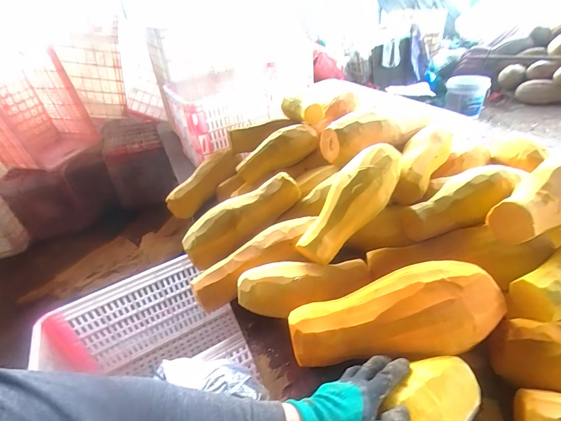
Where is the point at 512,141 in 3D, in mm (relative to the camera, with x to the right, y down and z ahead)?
(674, -199, 927)

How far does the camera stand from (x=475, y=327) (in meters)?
0.471

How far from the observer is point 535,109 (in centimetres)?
202.2

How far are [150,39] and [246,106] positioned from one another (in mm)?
548

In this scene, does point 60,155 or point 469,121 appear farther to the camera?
point 60,155

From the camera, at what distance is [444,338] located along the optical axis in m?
0.468

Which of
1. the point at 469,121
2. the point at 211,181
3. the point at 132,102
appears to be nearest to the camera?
the point at 211,181

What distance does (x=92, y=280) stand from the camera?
1.355m

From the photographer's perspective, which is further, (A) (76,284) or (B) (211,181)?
(A) (76,284)

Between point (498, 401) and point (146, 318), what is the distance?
2.920 feet

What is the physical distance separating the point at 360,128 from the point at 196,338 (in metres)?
0.825

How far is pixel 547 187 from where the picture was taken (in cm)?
53.2

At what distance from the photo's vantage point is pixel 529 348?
46.3cm

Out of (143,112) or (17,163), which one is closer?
(17,163)

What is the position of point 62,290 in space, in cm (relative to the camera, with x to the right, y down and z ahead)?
(-90.7, 33.0, 132.5)

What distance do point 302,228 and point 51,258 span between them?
58.80 inches

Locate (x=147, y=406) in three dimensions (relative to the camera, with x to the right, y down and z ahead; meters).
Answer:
(-0.124, 0.183, 0.298)

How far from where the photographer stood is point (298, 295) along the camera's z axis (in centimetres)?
60.3

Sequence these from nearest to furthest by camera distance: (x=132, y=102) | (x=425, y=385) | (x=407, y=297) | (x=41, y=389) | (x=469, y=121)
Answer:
(x=41, y=389) → (x=425, y=385) → (x=407, y=297) → (x=469, y=121) → (x=132, y=102)

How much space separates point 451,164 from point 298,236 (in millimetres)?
455

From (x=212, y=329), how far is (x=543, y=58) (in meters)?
2.610

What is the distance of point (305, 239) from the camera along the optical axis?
0.630 meters

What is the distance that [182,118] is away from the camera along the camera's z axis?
1158mm
